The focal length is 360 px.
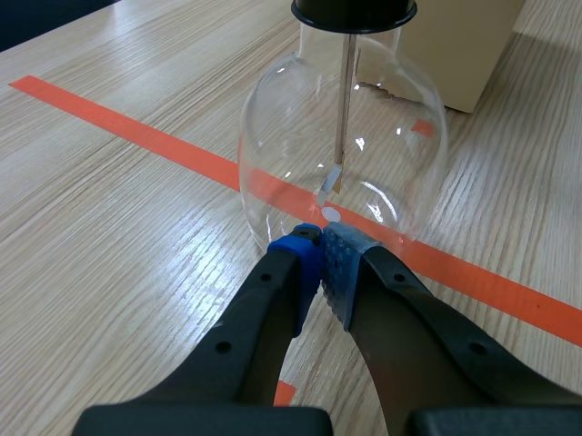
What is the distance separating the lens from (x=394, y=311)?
0.097 metres

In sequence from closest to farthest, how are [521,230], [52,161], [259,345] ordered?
1. [259,345]
2. [521,230]
3. [52,161]

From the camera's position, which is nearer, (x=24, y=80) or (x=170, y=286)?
(x=170, y=286)

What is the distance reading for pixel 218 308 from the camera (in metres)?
0.173

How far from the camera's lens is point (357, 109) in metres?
0.124

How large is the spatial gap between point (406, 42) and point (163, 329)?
24.9 cm

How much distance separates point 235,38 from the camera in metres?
0.352

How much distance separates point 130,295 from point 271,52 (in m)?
0.260

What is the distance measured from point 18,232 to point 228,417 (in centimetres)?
21.5

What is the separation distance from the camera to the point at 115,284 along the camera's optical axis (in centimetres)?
18.2

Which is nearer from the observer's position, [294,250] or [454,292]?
[294,250]

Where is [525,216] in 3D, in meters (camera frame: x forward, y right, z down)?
(0.209, 0.137, -0.005)

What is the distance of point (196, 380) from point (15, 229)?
19.9 cm

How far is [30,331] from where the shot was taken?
0.545ft

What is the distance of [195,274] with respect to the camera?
18.5 centimetres

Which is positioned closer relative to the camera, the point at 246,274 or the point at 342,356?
the point at 342,356

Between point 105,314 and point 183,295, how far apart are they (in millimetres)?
37

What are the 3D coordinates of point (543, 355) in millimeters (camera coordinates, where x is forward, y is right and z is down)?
(158, 112, 59)

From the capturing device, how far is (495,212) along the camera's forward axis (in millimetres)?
211

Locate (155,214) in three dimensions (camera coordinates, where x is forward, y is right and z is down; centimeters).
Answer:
(21.1, -8.1, -0.6)

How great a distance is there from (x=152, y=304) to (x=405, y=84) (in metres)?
0.149

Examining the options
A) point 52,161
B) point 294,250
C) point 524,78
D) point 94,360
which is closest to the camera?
point 294,250

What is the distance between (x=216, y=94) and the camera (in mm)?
290
